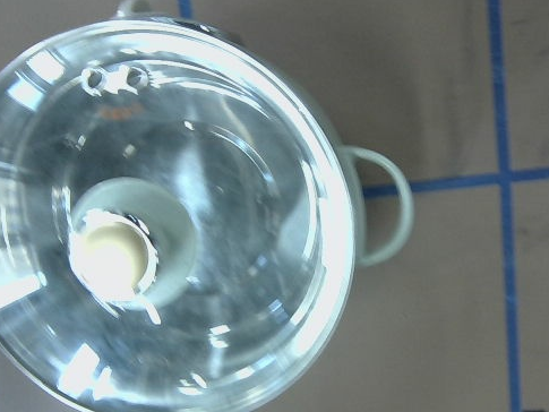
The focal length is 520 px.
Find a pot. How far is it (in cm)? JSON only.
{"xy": [104, 264], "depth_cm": 27.7}
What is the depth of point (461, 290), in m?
0.465
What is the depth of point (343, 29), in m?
0.424
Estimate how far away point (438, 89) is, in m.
0.431
